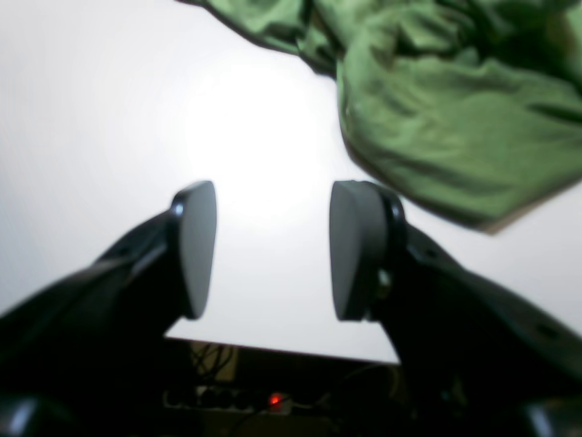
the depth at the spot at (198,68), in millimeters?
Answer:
291
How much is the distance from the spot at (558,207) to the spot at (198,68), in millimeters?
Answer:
306
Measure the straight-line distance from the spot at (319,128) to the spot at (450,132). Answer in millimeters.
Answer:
101
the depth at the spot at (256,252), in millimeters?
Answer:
231
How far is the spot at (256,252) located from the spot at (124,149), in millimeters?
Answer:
140
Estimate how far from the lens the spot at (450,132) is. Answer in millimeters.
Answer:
260
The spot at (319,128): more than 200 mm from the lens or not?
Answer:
yes
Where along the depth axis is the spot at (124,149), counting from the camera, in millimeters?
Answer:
263
